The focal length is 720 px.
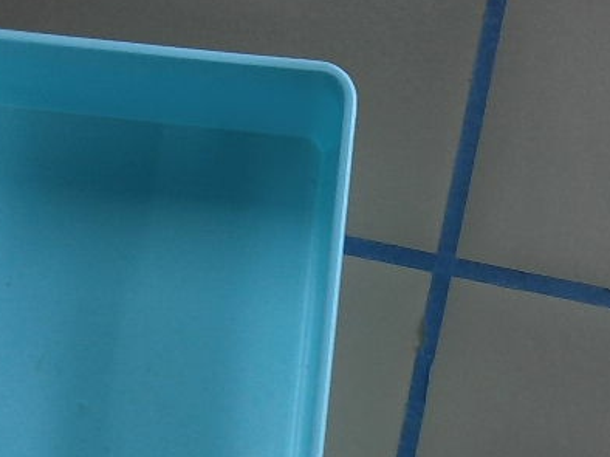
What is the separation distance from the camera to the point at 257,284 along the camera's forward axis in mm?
377

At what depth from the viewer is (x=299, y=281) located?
1.233 feet

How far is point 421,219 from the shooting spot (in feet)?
1.25

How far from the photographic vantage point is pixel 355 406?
1.236ft

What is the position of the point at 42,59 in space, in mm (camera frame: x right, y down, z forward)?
(-113, -72, 317)

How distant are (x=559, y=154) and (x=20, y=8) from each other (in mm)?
296

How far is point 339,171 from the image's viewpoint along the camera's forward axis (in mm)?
285

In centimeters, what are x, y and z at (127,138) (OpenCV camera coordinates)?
(-9.3, -4.7, 38.2)

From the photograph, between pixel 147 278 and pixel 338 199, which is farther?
pixel 147 278

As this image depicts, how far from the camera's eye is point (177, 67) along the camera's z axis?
306 mm

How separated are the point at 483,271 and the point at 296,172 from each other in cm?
11.3

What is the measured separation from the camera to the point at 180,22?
0.39 metres

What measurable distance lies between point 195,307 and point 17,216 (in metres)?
0.10

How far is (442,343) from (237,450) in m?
0.12

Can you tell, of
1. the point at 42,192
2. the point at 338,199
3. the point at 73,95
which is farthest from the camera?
the point at 42,192

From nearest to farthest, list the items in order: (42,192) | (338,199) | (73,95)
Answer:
1. (338,199)
2. (73,95)
3. (42,192)

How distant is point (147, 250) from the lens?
378 millimetres

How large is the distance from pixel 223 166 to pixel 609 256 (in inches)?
8.33

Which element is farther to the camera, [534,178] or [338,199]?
[534,178]

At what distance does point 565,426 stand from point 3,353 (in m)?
0.30

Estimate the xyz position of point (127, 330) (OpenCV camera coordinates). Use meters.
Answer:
(-0.093, 0.054, 0.376)

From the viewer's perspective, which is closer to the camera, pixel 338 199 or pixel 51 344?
pixel 338 199

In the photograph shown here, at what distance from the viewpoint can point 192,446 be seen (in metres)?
0.37
